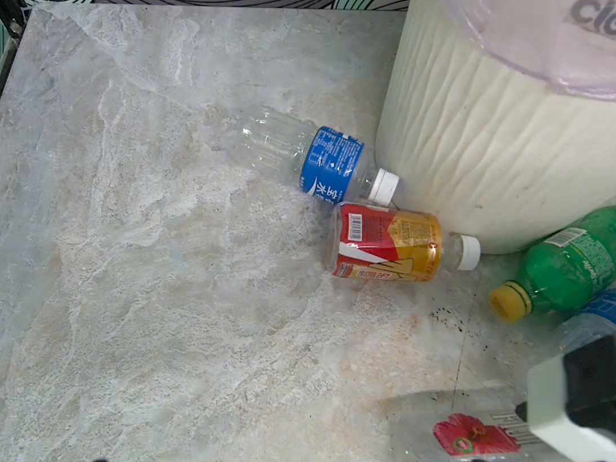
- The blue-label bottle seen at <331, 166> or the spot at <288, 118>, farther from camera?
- the spot at <288, 118>
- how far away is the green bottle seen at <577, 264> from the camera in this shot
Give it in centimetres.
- 33.6 centimetres
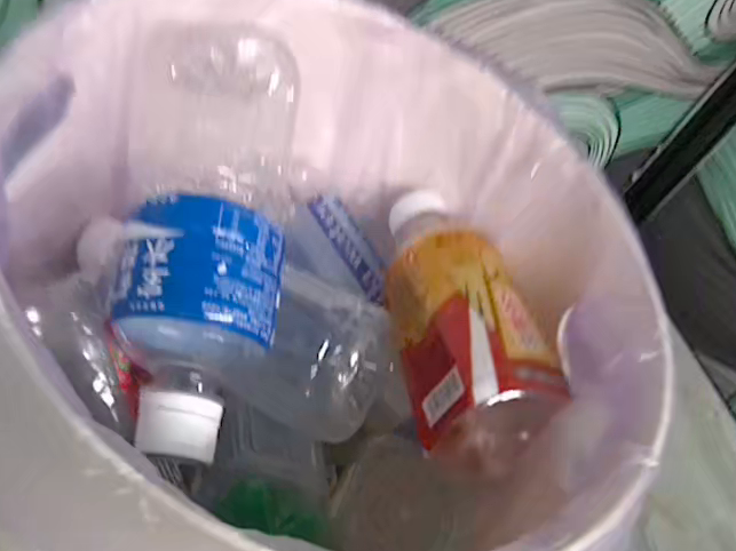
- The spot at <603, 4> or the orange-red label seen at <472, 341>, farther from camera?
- the spot at <603, 4>
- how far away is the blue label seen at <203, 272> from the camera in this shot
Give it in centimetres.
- 28.6 centimetres
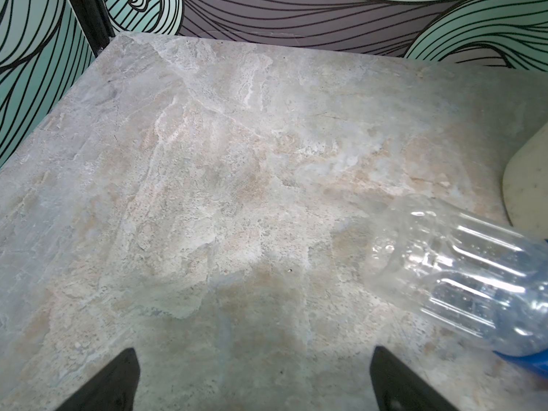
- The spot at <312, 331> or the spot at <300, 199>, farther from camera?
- the spot at <300, 199>
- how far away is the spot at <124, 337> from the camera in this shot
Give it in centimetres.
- 13.7 centimetres
